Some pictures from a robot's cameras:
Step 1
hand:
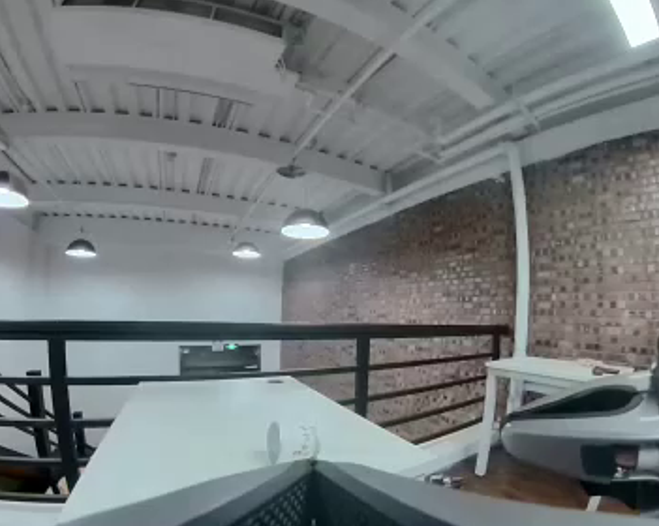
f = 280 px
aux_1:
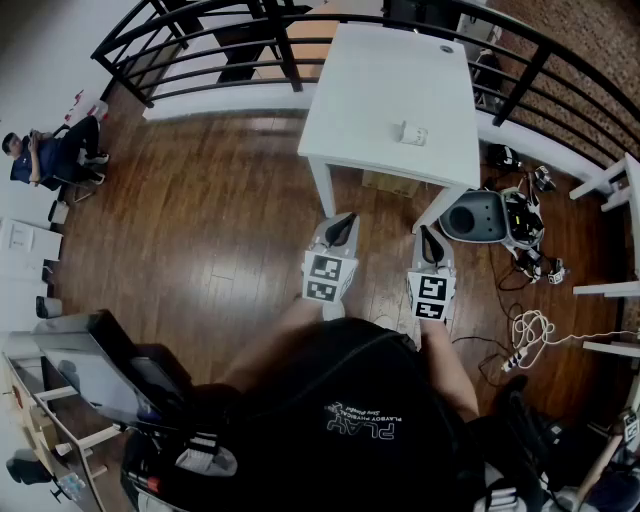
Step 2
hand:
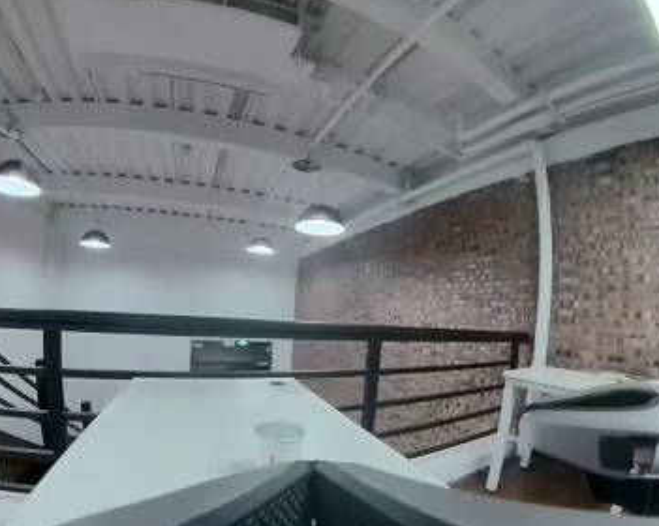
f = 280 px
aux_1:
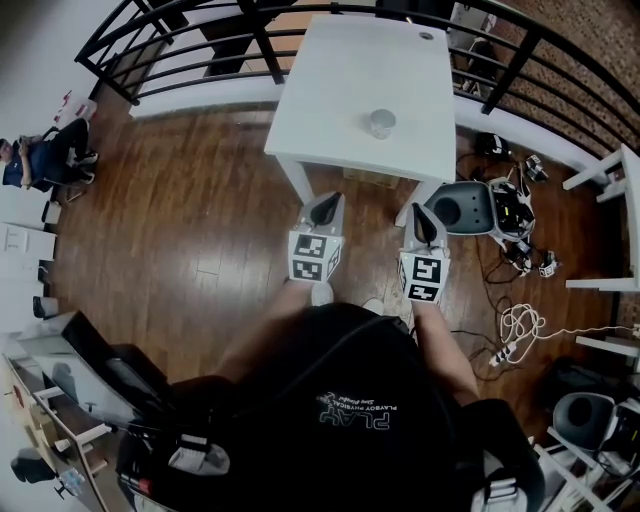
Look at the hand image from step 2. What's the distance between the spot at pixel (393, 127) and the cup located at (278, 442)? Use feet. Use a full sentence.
As the crow flies, the spot at pixel (393, 127) to the cup located at (278, 442) is 8.6 feet.
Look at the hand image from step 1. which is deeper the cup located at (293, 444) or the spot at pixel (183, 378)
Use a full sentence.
Ranking the cup located at (293, 444) and the spot at pixel (183, 378) by depth, the farther comes out as the spot at pixel (183, 378).
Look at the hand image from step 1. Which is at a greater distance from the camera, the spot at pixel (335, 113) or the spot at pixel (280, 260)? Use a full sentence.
Between the spot at pixel (335, 113) and the spot at pixel (280, 260), the object deeper in the scene is the spot at pixel (280, 260).
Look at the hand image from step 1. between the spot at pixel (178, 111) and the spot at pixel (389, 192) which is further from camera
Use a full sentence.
Depth comparison of the spot at pixel (178, 111) and the spot at pixel (389, 192): the farther is the spot at pixel (389, 192).
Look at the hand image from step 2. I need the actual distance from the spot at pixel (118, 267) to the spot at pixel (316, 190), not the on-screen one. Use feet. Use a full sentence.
The spot at pixel (316, 190) lies at a distance from the spot at pixel (118, 267) of about 13.7 feet.
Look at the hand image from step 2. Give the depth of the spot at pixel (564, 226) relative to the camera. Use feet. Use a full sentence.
The spot at pixel (564, 226) sits 6.5 feet from the camera.
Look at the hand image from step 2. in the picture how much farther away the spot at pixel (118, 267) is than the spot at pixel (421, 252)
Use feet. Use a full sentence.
From the camera, the spot at pixel (118, 267) is more distant than the spot at pixel (421, 252) by 5.2 feet.
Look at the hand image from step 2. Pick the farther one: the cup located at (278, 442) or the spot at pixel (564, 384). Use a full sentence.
Out of the cup located at (278, 442) and the spot at pixel (564, 384), the one further from the camera is the spot at pixel (564, 384).
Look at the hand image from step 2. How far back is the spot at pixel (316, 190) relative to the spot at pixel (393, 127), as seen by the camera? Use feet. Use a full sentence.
The spot at pixel (316, 190) sits deeper in the scene than the spot at pixel (393, 127), by 7.2 feet.
